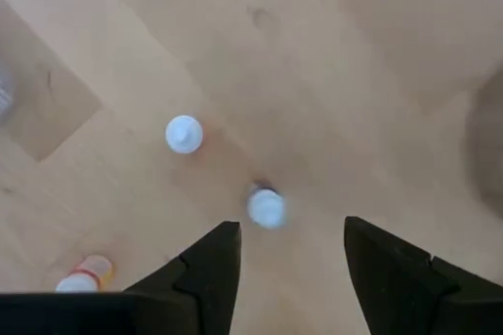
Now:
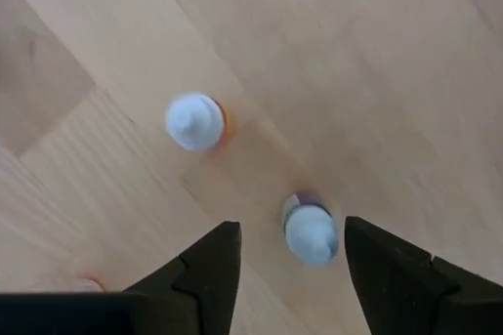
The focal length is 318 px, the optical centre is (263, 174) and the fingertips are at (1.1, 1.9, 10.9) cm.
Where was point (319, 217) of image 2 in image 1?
[272, 197]
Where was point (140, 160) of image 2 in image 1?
[137, 162]
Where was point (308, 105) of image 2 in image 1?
[259, 117]
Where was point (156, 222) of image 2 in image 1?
[152, 208]
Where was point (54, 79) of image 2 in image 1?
[68, 101]
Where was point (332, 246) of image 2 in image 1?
[282, 216]
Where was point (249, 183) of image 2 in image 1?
[221, 175]
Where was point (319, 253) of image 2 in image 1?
[273, 221]
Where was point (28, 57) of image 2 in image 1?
[46, 83]
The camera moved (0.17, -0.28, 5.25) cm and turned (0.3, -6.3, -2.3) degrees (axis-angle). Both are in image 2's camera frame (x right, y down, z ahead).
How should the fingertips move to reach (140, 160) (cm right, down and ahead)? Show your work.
In image 1: (137, 162)
Lens distortion: small
Corrected for the turn = (137, 162) rotated by (-0.3, 6.3, 2.3) degrees = (176, 160)
Disparity in x = 176 - 140 = 36 px
Pixels from centre = 176 - 263 = -87 px
Depth = (focal length × move right - pixels from centre × move ahead) / disparity = (318 × 0.17 - (-87) × 5.25) / 36 = (54.06 - (-456.75)) / 36 = 510.81 / 36 = 14.2 cm
Right of the camera = (x - centre x) × depth / focal length = (140 - 263) × 14.2 / 318 = -5.5 cm
Down from the camera = (y - centre y) × depth / focal length = (160 - 174) × 14.2 / 318 = -0.6 cm
Offset = (right, down, depth) - fingertips = (-5.5, -0.6, 14.2) - (1.1, 1.9, 10.9) = (-6.6, -2.5, 3.3) cm
Between the fingers? no
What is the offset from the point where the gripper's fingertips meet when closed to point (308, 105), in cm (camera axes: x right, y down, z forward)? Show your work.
In image 1: (259, 117)
Lens distortion: small
Corrected for the turn = (259, 117) rotated by (-0.3, 6.3, 2.3) degrees = (296, 119)
Disparity in y = 119 - 105 = 14 px
Pixels from centre = 119 - 174 = -55 px
Depth = (focal length × move down - pixels from centre × move ahead) / disparity = (318 × (-0.28) - (-55) × 5.25) / 14 = (-89.04 - (-288.75)) / 14 = 199.71 / 14 = 14.3 cm
Right of the camera = (x - centre x) × depth / focal length = (308 - 263) × 14.3 / 318 = 2.0 cm
Down from the camera = (y - centre y) × depth / focal length = (105 - 174) × 14.3 / 318 = -3.1 cm
Offset = (right, down, depth) - fingertips = (2.0, -3.1, 14.3) - (1.1, 1.9, 10.9) = (0.9, -5.0, 3.4) cm
Between the fingers? no
